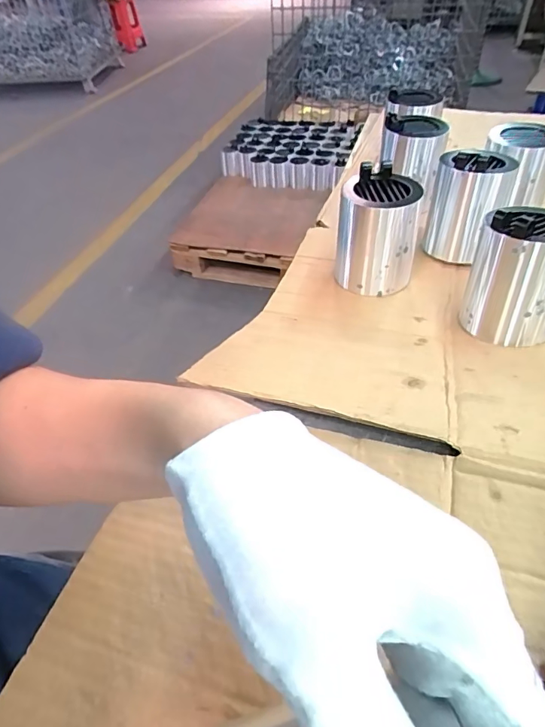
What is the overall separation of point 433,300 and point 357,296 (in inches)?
3.42

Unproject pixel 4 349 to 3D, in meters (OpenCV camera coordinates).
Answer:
(-0.135, -0.007, 0.232)

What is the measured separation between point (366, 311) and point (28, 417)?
1.270 feet

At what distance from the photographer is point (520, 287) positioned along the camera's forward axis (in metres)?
0.426

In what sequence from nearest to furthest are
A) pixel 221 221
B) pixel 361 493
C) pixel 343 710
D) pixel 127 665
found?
pixel 343 710
pixel 361 493
pixel 127 665
pixel 221 221

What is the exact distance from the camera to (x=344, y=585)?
0.387ft

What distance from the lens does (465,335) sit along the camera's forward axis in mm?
479

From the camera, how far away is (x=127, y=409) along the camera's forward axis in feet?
0.595

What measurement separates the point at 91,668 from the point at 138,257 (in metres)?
1.917

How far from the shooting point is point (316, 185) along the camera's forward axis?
222.4 centimetres

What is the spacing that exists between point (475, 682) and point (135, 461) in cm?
13.0

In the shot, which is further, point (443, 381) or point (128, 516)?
point (443, 381)

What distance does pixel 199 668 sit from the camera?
231 mm

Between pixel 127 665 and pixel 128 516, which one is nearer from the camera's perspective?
pixel 127 665

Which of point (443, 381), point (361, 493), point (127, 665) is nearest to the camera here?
point (361, 493)

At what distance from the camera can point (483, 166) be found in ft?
1.700

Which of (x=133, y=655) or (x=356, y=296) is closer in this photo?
(x=133, y=655)

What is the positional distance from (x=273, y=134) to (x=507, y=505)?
2532 millimetres

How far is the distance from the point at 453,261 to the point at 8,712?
58.5 cm

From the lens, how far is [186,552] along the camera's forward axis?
10.73 inches

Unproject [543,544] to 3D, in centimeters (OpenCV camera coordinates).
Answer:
(15.2, 10.2, 25.8)

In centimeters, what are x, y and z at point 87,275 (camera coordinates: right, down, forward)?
(-84.7, -40.5, 211.1)

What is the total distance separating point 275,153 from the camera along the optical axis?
220.6 cm
